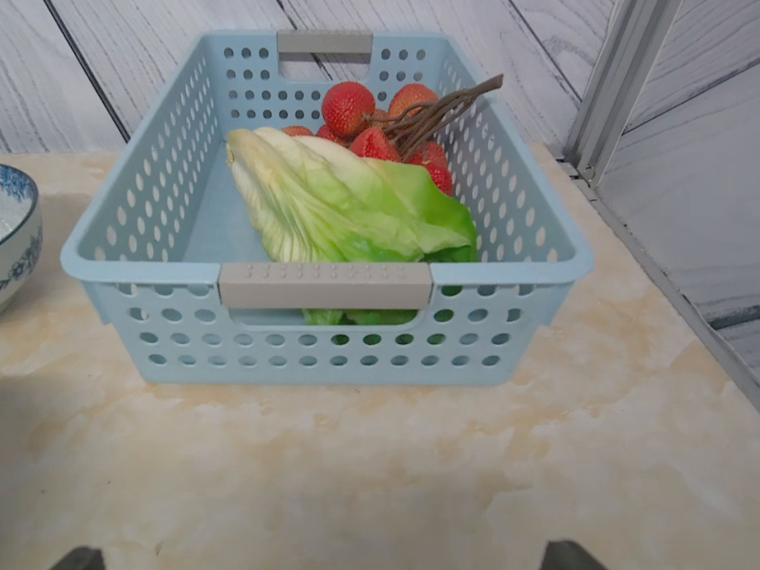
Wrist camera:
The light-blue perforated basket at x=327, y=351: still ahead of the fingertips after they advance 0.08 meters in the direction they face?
yes

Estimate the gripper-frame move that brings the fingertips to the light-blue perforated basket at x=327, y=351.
0.003 meters to the right; 0.024 meters down; 0.106 meters forward

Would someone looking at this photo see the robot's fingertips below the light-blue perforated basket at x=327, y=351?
yes

